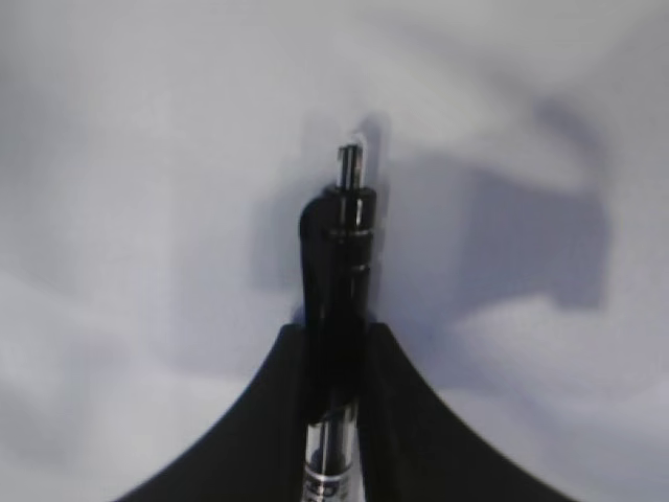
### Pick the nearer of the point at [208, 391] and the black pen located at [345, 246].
black pen located at [345, 246]

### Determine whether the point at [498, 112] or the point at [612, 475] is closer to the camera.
point at [498, 112]

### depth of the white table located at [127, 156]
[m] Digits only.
0.114

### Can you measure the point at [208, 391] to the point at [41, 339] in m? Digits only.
0.044

